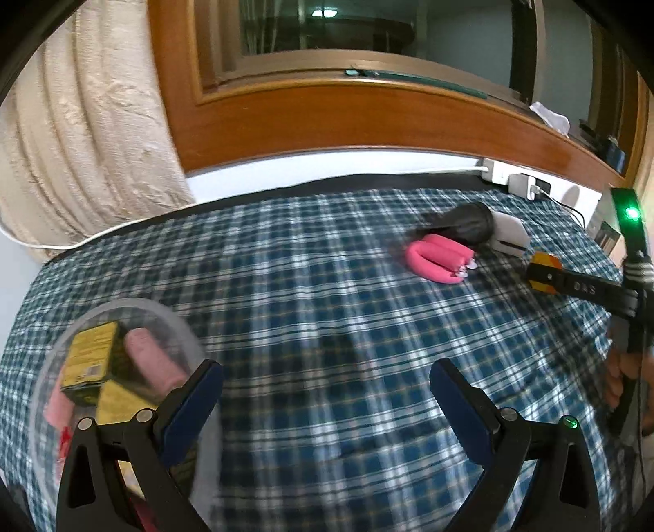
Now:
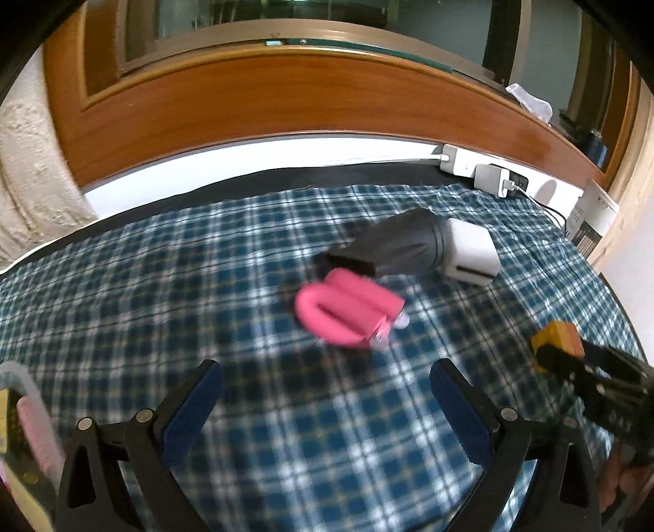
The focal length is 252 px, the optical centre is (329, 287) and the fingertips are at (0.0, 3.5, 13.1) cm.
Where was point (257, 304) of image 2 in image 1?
[376, 257]
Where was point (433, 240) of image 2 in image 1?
[485, 221]
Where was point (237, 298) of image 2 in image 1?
[360, 253]
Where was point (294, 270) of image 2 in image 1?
[396, 239]
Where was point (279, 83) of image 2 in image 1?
[362, 107]
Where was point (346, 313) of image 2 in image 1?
[439, 259]
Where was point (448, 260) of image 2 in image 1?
[494, 236]
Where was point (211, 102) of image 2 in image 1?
[311, 117]
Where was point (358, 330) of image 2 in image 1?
[448, 268]
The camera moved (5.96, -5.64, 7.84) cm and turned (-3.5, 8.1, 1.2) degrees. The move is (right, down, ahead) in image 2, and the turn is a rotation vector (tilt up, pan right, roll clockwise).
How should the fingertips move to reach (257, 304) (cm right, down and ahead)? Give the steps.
Match in image 1: (376, 257)
Lens distortion: small
Without the rotation = (376, 257) rotated by (3.5, -8.1, -1.2) degrees = (339, 241)
Disparity in x = 339 - 257 = 82 px
Pixels from centre = 339 - 329 = 10 px
Depth = (focal length * move right - pixels from centre * move ahead) / disparity = (252 * 5.96 - 10 * 7.84) / 82 = (1501.92 - 78.4) / 82 = 1423.52 / 82 = 17.4 cm
Right of the camera ≈ -5.1 cm
Down from the camera ≈ 1.2 cm
From the fingertips = (right, down, depth) - fingertips = (-5.1, 1.2, 17.4) - (0.0, 3.5, 13.1) = (-5.1, -2.3, 4.3) cm
Between the fingers? no
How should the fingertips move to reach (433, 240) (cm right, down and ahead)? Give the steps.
Match in image 1: (485, 221)
Lens distortion: too large to triangulate
Estimated depth ≈ 16.3 cm
Right of the camera ≈ 7.3 cm
Down from the camera ≈ -3.3 cm
From the fingertips = (right, down, depth) - fingertips = (7.3, -3.3, 16.3) - (0.0, 3.5, 13.1) = (7.3, -6.8, 3.2) cm
Between the fingers? no
